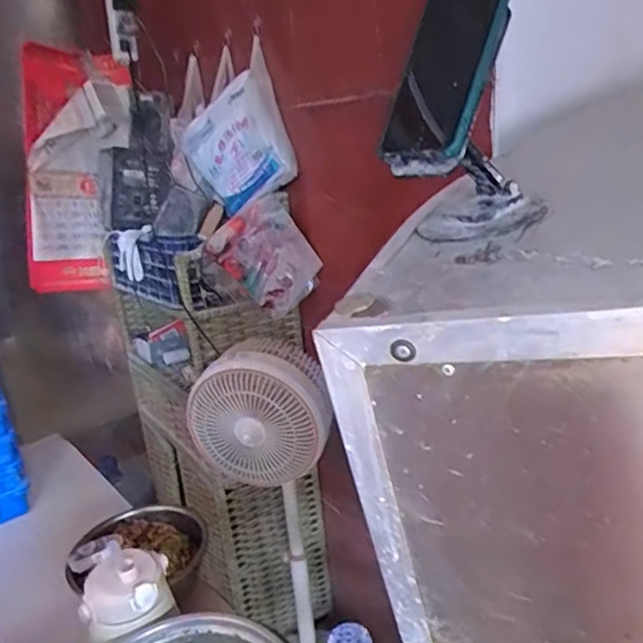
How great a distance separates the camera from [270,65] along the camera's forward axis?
1206mm

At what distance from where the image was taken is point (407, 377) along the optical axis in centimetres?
33.4

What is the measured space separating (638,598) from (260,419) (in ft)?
2.370

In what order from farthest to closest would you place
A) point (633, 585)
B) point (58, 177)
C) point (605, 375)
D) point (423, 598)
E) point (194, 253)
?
point (58, 177) > point (194, 253) > point (423, 598) > point (633, 585) > point (605, 375)

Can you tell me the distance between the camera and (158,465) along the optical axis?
167.6 centimetres

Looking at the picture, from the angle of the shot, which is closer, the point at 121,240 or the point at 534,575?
the point at 534,575

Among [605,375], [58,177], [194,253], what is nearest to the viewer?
[605,375]

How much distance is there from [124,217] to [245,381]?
0.679m

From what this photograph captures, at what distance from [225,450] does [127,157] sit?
79.5cm

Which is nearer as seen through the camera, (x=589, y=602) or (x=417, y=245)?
(x=589, y=602)

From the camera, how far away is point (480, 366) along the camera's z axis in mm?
313

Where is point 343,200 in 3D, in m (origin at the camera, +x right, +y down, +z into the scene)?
(0.049, -0.268, 1.286)

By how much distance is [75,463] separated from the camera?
117.3cm

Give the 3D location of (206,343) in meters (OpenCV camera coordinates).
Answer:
(-0.250, 0.048, 1.268)

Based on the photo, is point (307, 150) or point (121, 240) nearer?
point (307, 150)

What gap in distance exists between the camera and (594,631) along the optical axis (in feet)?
1.199

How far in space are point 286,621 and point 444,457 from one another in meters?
1.424

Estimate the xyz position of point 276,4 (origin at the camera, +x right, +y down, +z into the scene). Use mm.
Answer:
(-90, -636, 1162)

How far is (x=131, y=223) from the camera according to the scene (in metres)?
1.448

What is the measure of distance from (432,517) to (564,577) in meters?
0.086

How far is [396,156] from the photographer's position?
16.30 inches

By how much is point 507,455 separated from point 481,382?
0.165 feet

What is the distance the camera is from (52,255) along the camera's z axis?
159.3 centimetres
